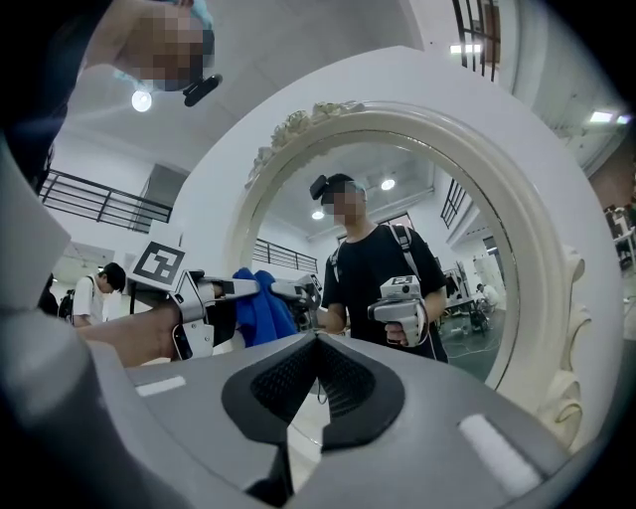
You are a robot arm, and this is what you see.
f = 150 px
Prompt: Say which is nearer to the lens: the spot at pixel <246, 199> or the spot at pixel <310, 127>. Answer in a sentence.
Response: Between the spot at pixel <246, 199> and the spot at pixel <310, 127>, the lens is nearest to the spot at pixel <310, 127>.

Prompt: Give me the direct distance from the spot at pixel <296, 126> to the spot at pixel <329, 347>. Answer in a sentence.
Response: The segment joining the spot at pixel <296, 126> and the spot at pixel <329, 347> has a length of 14.5 inches.

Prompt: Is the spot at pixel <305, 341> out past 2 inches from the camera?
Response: Yep.

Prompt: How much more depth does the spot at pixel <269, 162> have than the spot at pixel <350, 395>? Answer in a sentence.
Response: With the spot at pixel <350, 395> set to zero depth, the spot at pixel <269, 162> sits at 8.9 inches.

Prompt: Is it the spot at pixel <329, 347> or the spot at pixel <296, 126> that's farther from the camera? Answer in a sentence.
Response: As for the spot at pixel <329, 347> and the spot at pixel <296, 126>, the farther away is the spot at pixel <296, 126>.

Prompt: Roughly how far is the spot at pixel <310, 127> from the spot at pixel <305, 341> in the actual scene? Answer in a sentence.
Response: Going straight from the spot at pixel <310, 127> to the spot at pixel <305, 341> covers 13.6 inches.

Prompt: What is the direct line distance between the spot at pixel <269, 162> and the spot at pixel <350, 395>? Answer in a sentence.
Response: The distance from the spot at pixel <269, 162> to the spot at pixel <350, 395> is 15.2 inches.

